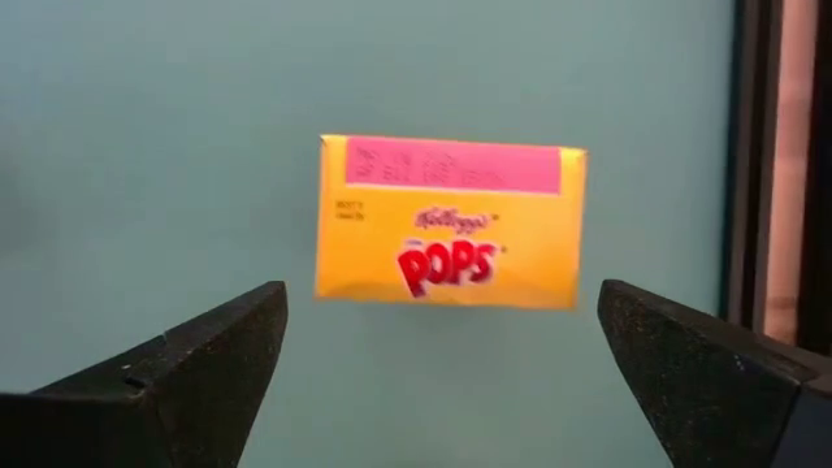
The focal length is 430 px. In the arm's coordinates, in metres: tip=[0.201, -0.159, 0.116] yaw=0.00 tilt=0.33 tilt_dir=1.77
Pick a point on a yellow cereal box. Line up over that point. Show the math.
Yellow cereal box: at (449, 221)
Where the gripper would land: (455, 303)
Gap right in the picture ~ -0.002 m
Gap up in the picture ~ 0.022 m
Picture right, in the arm's axes = (cos(yaw), sin(yaw)) = (cos(0.00), sin(0.00)) = (1.000, 0.000)
Picture up, in the arm's axes = (-sin(yaw), cos(yaw)) = (0.000, 1.000)
Move = gap right * picture right + gap up * picture up = -0.002 * (1.000, 0.000) + 0.022 * (0.000, 1.000) = (-0.002, 0.022) m
Target = tip + move = (0.201, -0.159) + (-0.002, 0.022) = (0.199, -0.137) m
Length of the move = sqrt((-0.002)**2 + 0.022**2) = 0.022 m
Already lined up (within 0.02 m)? 0.022 >= 0.02, so no
